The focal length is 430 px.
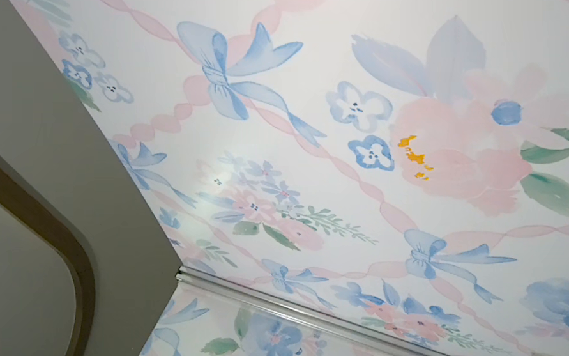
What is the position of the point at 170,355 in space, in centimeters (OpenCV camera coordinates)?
(-25.8, 38.5, 105.8)

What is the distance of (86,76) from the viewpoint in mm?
677

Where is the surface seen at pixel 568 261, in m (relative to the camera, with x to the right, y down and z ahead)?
(0.358, 0.098, 0.505)

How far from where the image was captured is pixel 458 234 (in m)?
0.569

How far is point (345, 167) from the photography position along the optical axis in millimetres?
560

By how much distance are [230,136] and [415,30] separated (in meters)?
0.336

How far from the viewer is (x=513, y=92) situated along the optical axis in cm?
36.0

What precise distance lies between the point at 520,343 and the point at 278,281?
516mm

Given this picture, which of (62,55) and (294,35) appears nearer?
(294,35)

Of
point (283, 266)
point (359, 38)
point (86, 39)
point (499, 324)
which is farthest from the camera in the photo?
point (283, 266)

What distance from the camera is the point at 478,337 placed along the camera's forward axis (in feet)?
2.598

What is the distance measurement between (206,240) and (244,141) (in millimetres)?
425

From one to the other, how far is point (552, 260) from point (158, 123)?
23.30 inches

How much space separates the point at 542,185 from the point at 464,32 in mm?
198

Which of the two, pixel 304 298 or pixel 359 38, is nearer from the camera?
pixel 359 38

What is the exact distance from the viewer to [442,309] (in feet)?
2.516

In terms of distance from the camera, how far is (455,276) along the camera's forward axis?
65.6 cm

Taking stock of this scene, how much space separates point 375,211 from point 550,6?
1.203 ft

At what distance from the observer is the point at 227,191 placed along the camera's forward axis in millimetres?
766

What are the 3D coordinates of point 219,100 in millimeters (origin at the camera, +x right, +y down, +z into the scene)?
(-81, -94, 565)

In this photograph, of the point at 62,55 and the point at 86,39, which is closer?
the point at 86,39

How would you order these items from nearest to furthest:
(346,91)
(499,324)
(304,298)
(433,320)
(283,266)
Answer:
(346,91) → (499,324) → (433,320) → (283,266) → (304,298)

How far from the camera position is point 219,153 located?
0.673m
